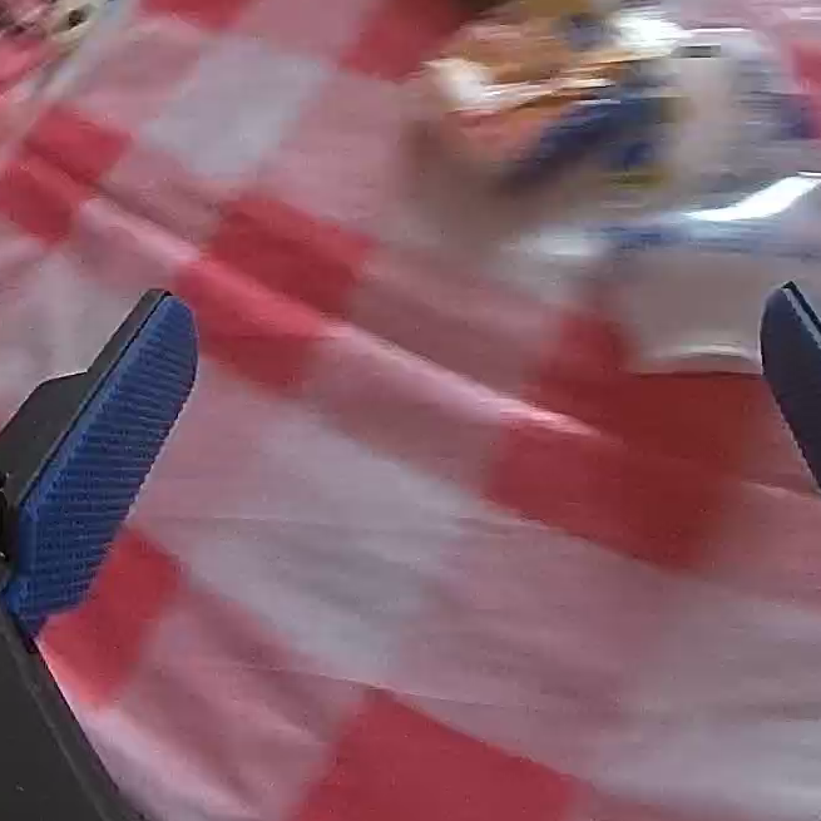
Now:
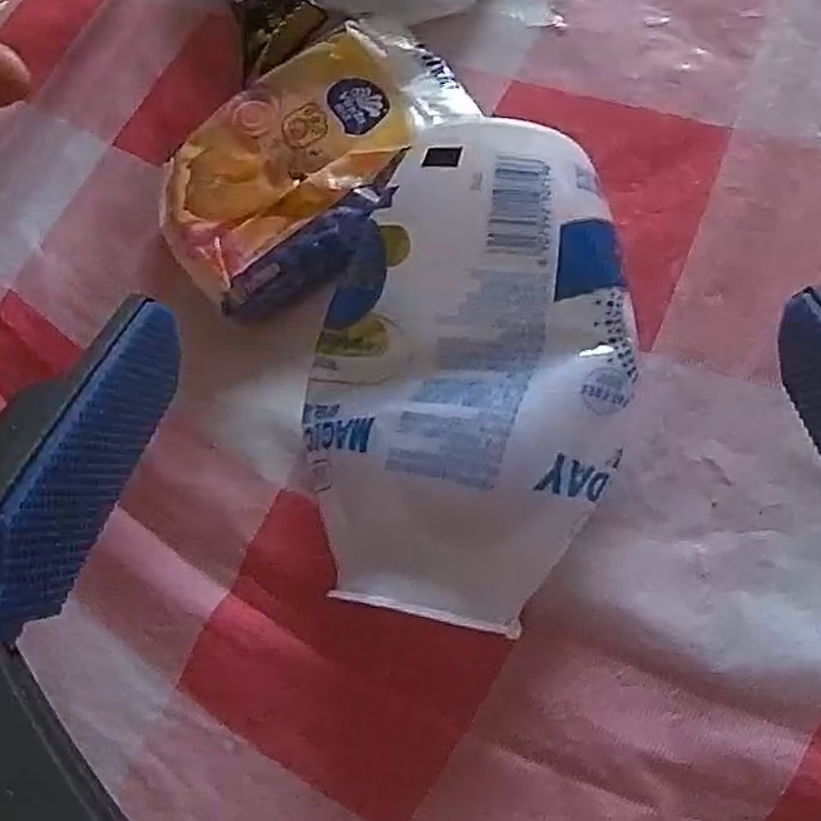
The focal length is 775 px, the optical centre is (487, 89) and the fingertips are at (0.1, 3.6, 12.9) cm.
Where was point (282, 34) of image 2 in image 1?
out of view
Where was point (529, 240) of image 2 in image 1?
[768, 105]
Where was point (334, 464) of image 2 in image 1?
[635, 263]
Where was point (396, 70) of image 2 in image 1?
[614, 9]
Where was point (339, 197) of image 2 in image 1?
[590, 93]
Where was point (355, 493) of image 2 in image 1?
[659, 281]
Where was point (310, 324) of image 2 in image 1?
[569, 186]
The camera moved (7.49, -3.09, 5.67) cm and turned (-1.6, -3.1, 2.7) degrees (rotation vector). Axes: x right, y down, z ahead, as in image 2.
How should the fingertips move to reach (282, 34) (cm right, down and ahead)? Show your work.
Match in image 1: out of view, so can't triangulate
Depth ≈ 20.8 cm
Right of the camera = (x - centre x) · depth / focal length = (282 - 487) · 20.8 / 775 = -5.5 cm
Down from the camera = (y - centre y) · depth / focal length = (34 - 89) · 20.8 / 775 = -1.5 cm
Offset = (right, down, depth) - fingertips = (-5.5, -1.5, 20.8) - (0.1, 3.6, 12.9) = (-5.6, -5.1, 7.9) cm
Between the fingers? no
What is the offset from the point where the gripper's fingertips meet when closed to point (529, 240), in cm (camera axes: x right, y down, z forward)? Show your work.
Match in image 1: (768, 105)
Lens distortion: small
Corrected for the turn = (768, 105) rotated by (1.6, 3.1, -2.7) degrees = (816, 69)
Shift in x = 816 - 529 = 287 px
Pixels from centre = 816 - 487 = 329 px
Depth = (focal length · move right - pixels from centre · move ahead) / shift = (775 · 7.49 - 329 · 5.67) / 287 = (5804.75 - 1865.43) / 287 = 3939.32 / 287 = 13.7 cm
Right of the camera = (x - centre x) · depth / focal length = (529 - 487) · 13.7 / 775 = 0.7 cm
Down from the camera = (y - centre y) · depth / focal length = (240 - 89) · 13.7 / 775 = 2.7 cm
Offset = (right, down, depth) - fingertips = (0.7, 2.7, 13.7) - (0.1, 3.6, 12.9) = (0.6, -0.9, 0.8) cm
Between the fingers? maybe
